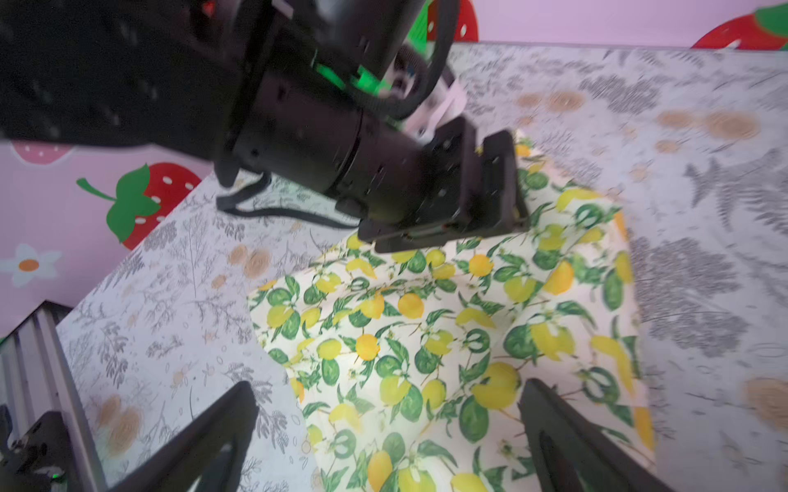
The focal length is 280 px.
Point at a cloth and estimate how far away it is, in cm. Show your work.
Location: (408, 340)
Edges: (272, 357), (634, 294)
Span in the image = √((634 - 272)² + (357 - 294)²) = 367 px
Actual span ≈ 29.4 cm
Depth = focal length × actual span / span in the image = 280 × 29.4 / 367 = 22.4 cm
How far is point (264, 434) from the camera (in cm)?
25.0
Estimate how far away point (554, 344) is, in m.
0.165
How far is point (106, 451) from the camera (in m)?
0.287
